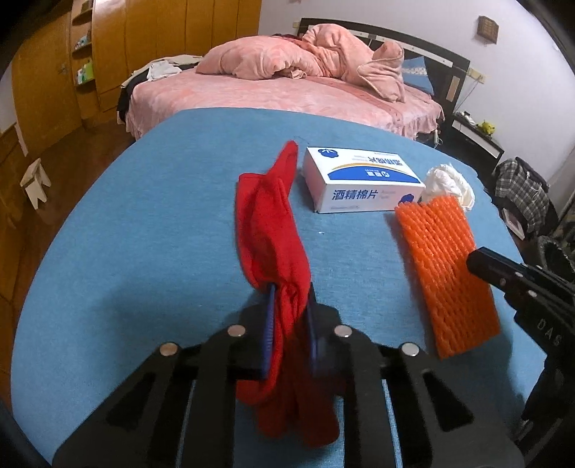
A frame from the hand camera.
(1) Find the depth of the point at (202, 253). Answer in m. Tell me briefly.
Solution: Approximately 0.141 meters.
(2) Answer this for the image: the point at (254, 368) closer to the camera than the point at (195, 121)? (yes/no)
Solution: Yes.
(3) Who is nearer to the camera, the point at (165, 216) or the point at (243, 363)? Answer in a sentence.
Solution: The point at (243, 363) is closest.
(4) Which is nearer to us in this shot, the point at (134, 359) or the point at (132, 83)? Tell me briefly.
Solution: The point at (134, 359), by the look of it.
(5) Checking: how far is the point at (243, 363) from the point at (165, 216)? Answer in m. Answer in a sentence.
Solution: It comes to 0.141 meters.
